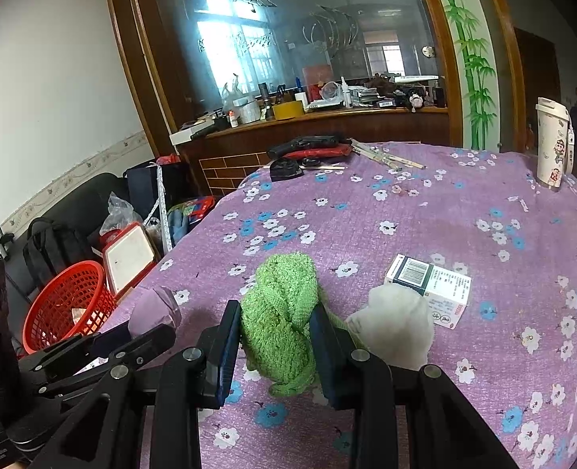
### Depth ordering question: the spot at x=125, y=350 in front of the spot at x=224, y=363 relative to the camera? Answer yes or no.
No

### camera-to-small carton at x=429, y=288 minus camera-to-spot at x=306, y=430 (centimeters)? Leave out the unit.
4.0

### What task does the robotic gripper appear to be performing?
Grasping a green textured cloth

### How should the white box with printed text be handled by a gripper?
Grip its sides gently to avoid crushing it

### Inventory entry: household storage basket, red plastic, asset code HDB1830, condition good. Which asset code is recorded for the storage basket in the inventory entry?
The recorded asset code is HDB1830.

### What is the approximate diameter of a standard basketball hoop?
About 46 centimetres (18 inches)

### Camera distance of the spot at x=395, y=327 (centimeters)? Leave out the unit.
13.5

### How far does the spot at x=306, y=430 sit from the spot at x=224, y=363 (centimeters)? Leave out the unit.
11.3

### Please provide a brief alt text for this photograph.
Black gripper above a flower-patterned tablecloth

